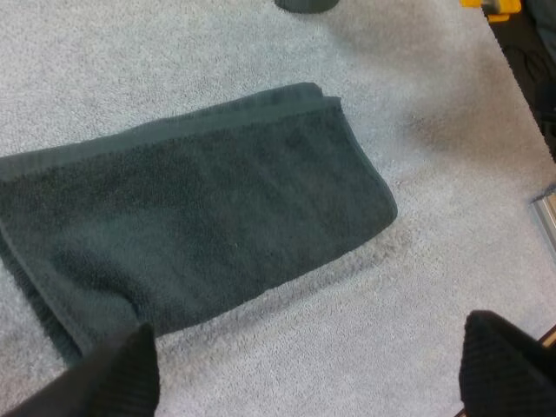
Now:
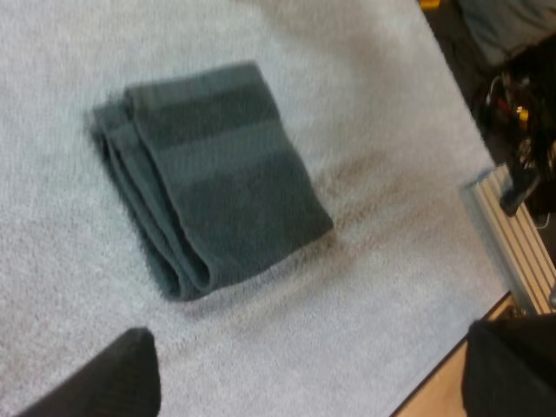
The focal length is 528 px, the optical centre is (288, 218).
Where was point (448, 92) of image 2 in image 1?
[516, 105]
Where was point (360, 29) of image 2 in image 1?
[426, 44]
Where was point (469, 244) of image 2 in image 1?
[534, 260]
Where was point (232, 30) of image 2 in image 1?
[299, 49]
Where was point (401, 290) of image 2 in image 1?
[460, 303]
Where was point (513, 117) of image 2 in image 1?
out of view
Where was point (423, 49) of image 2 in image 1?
[491, 63]
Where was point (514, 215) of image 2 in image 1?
out of view
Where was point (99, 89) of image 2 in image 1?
[176, 106]
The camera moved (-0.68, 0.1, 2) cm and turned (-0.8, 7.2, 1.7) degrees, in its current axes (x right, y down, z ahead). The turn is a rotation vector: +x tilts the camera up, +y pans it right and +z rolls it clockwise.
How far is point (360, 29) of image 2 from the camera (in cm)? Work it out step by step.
In image 1: (426, 44)
Lens distortion: small
Without the rotation = (426, 44) rotated by (0.8, -7.2, -1.7) degrees = (352, 37)
Shift in x = 352 - 360 = -8 px, too small to triangulate
Estimated depth ≈ 54.7 cm
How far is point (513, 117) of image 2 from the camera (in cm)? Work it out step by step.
In image 1: out of view, so can't triangulate
Estimated depth ≈ 151.7 cm
